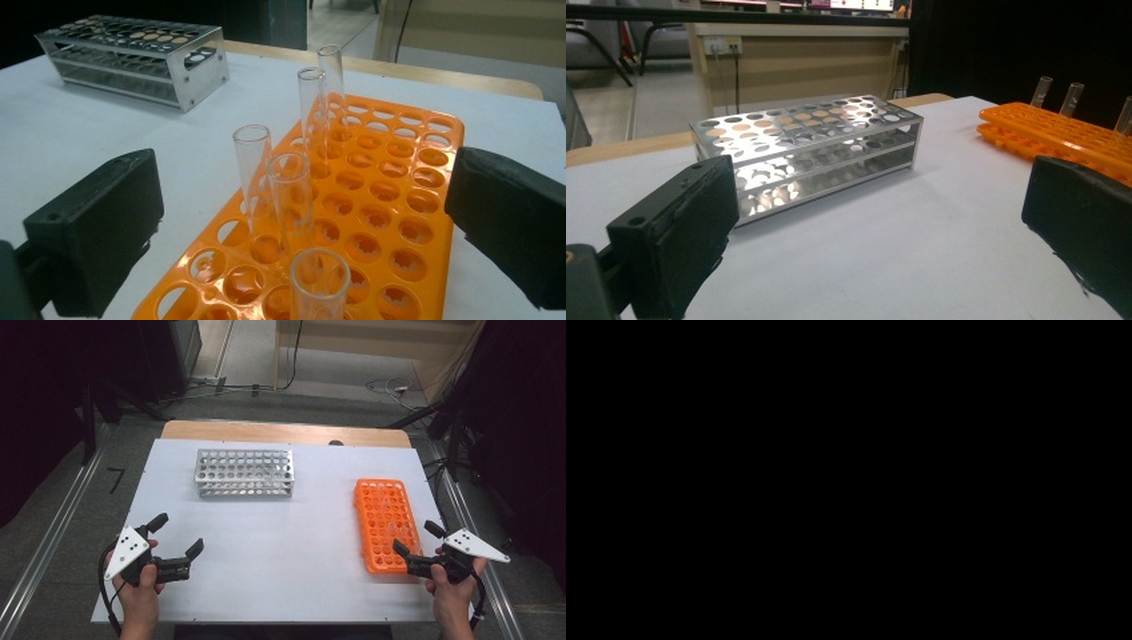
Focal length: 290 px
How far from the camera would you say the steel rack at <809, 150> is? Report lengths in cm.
27.4
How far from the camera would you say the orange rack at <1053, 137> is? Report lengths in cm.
39.5
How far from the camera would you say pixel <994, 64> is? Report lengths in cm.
132.4
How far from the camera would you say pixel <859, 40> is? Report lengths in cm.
177.8
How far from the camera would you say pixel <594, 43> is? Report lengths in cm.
277.7
